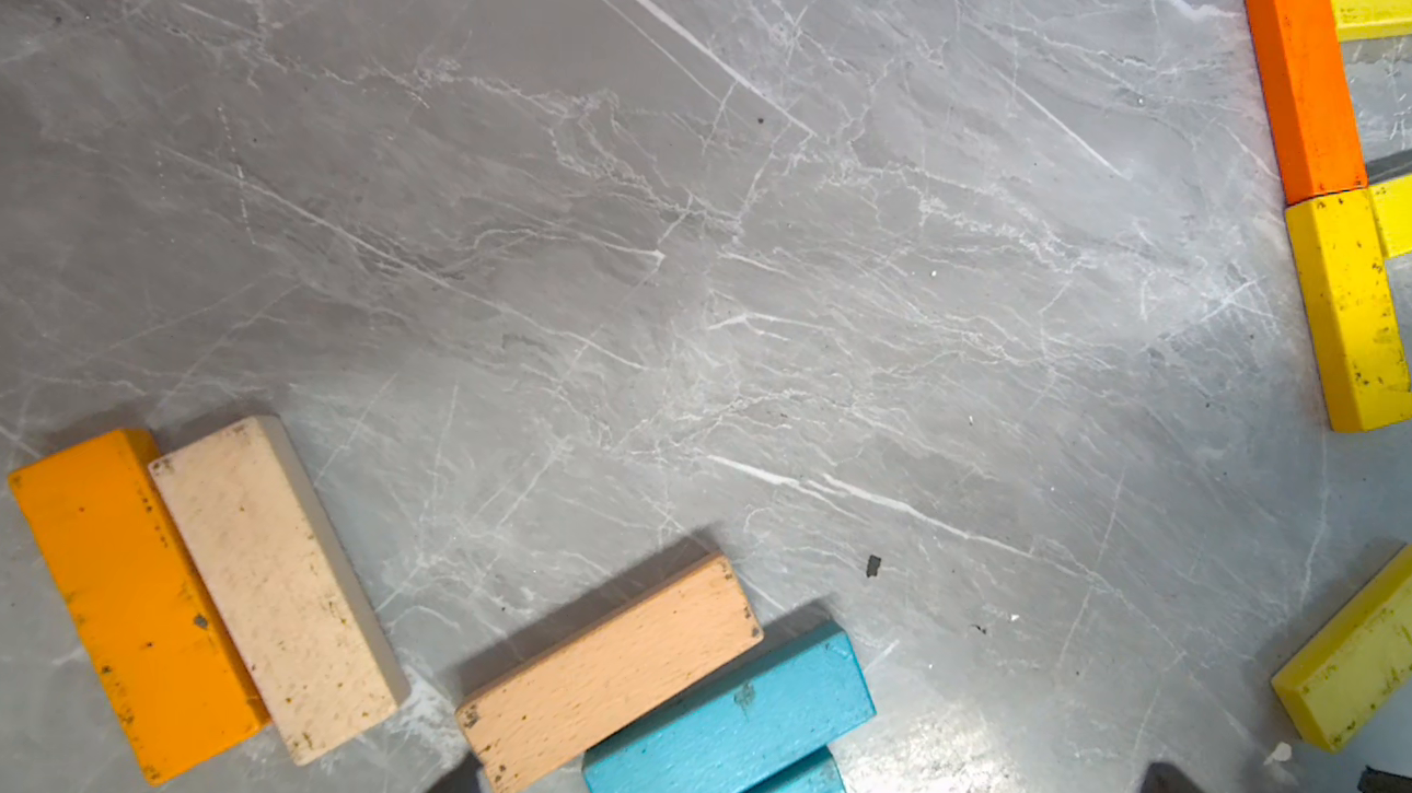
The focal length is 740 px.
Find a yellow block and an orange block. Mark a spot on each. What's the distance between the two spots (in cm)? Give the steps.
Yellow block: pixel (1354, 664), depth ≈ 28.8 cm
Orange block: pixel (178, 687), depth ≈ 19.8 cm
Difference across the image ≈ 38.4 cm
Depth difference = 28.8 − 19.8 = 9.0 cm
Distance = √(difference across the image² + depth difference²) = √(38.4² + 9.0²) = 39.4 cm
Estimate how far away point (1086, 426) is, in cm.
28.3
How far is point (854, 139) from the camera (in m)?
0.27
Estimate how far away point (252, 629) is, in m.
0.20
